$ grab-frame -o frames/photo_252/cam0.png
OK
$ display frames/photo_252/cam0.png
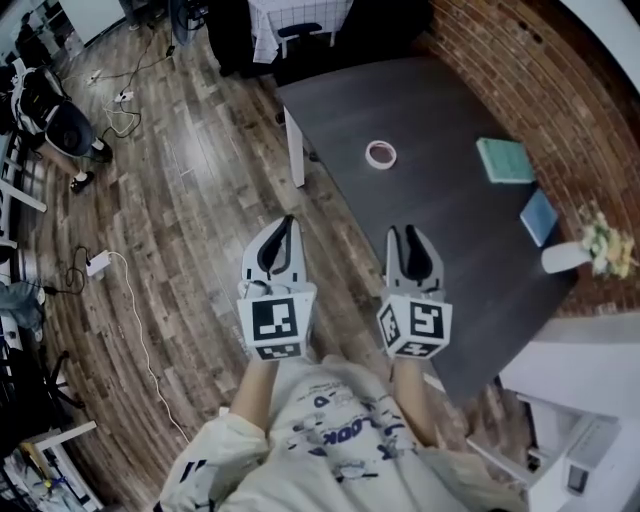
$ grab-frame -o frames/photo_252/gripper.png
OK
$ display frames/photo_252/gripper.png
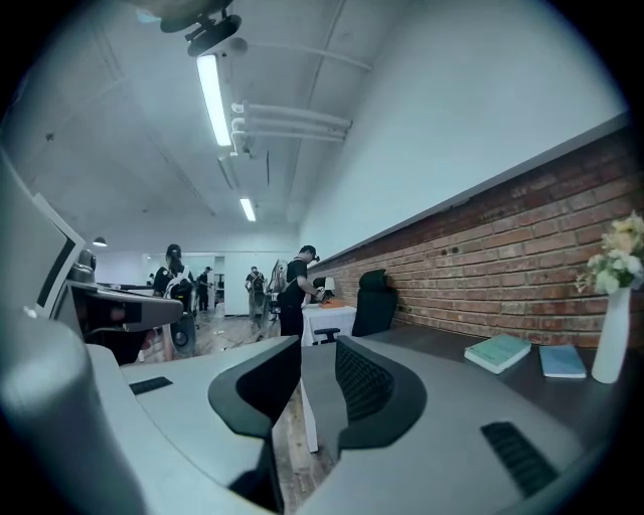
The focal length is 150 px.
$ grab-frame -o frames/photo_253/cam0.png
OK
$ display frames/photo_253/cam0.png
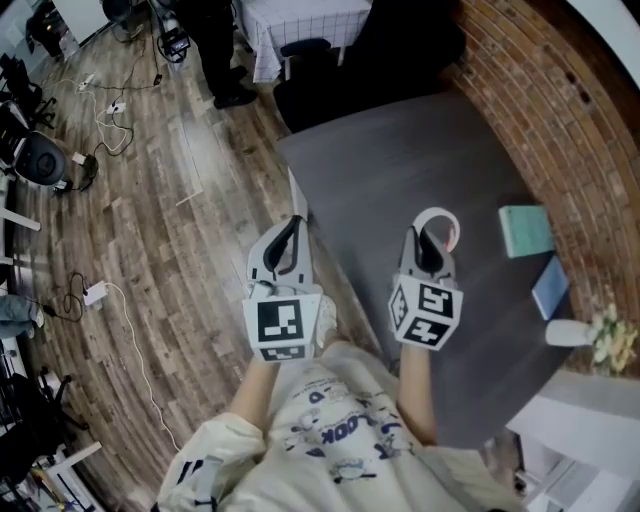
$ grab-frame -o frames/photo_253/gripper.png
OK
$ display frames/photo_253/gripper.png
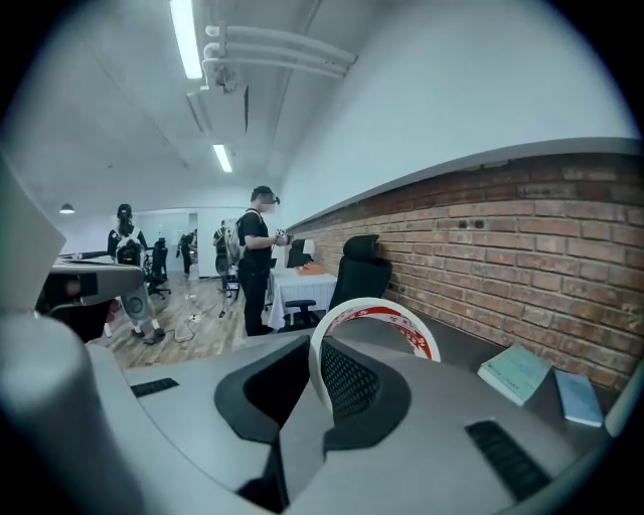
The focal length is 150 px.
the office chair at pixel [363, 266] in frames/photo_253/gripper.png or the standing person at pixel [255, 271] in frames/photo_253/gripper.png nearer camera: the office chair
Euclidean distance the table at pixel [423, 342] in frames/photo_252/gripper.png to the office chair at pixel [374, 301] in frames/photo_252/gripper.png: 0.560 m
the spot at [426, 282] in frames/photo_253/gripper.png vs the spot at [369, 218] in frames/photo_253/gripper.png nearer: the spot at [426, 282] in frames/photo_253/gripper.png
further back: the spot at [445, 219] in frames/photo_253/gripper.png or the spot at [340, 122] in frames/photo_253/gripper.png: the spot at [340, 122] in frames/photo_253/gripper.png
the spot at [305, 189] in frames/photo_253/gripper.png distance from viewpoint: 1.883 m
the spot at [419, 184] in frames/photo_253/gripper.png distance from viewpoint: 0.647 m
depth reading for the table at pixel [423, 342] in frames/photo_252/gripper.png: 0.578 m
